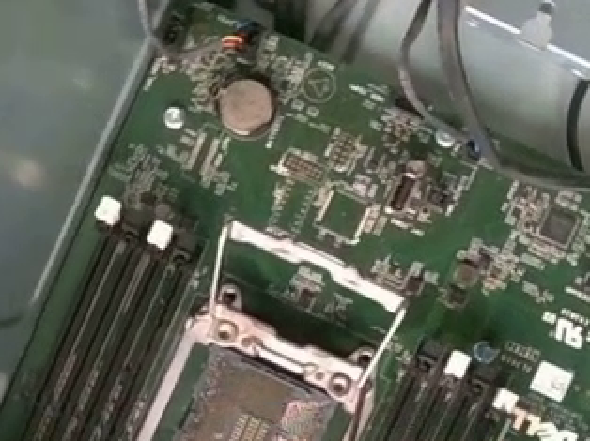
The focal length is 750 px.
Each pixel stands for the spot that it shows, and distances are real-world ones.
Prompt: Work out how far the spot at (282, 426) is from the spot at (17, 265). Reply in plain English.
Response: Roughly 11.0 centimeters.

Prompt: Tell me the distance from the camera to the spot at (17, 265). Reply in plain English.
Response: 26.2 centimeters or so.

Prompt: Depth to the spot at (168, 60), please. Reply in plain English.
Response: It's roughly 28.8 centimeters from the lens.

